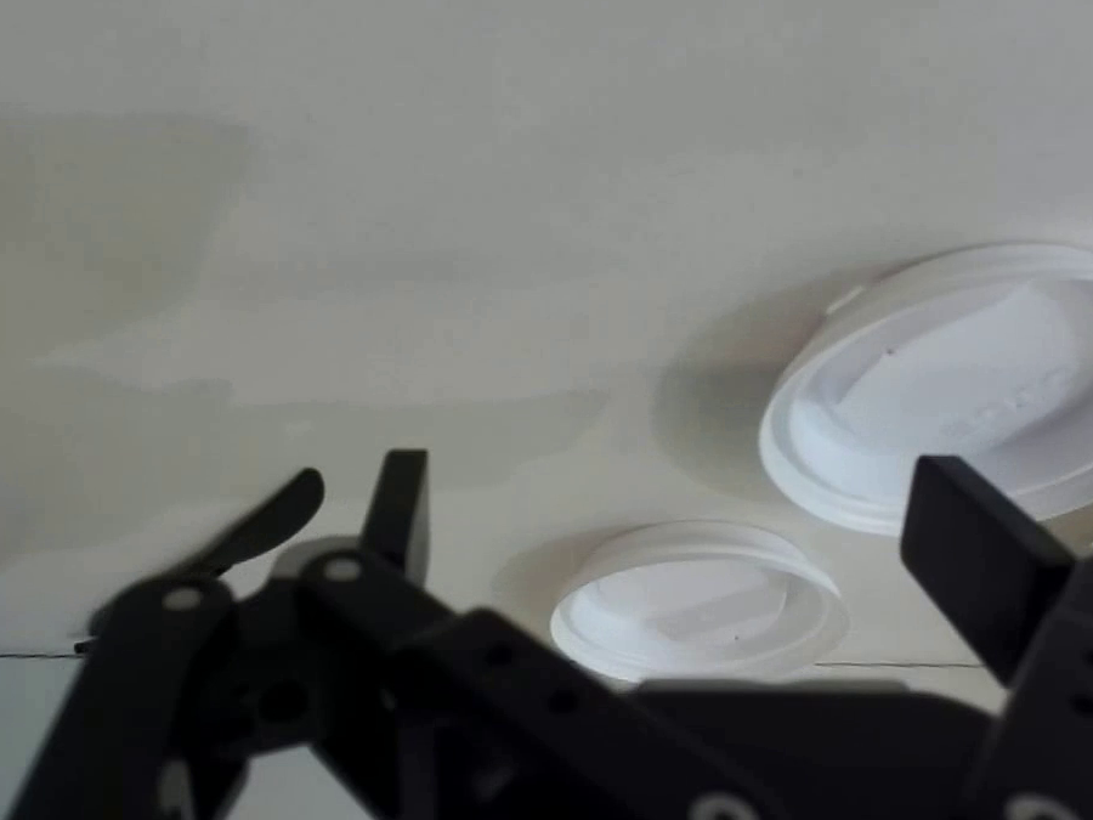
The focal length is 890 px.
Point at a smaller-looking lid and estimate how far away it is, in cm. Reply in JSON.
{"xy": [685, 611], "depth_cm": 30.4}
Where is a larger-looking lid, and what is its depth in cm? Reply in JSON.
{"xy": [990, 374], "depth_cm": 20.7}
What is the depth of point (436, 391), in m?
0.228
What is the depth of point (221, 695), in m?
0.101
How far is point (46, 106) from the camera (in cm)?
17.0
